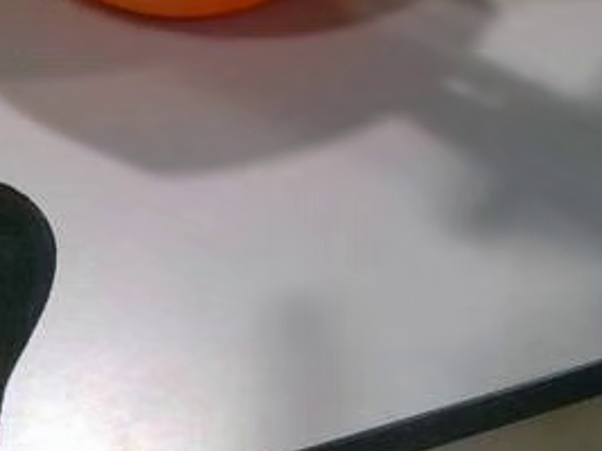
**point (x=195, y=334) or point (x=443, y=131) nearer to camera**
Point (x=195, y=334), by the look of it.

**How far apart are point (x=294, y=197) and point (x=569, y=7) in real space, point to point?**
I'd say 146 mm.

**closer to camera: point (x=501, y=413) or point (x=186, y=21)?**
Point (x=501, y=413), by the look of it.

**Which has the larger depth value, point (x=294, y=197) or point (x=569, y=7)?**
My answer is point (x=569, y=7).

**distance from camera to point (x=176, y=294)?**
236 mm.

**How distant is point (x=443, y=131) from point (x=186, y=21)?**
About 100 mm apart.

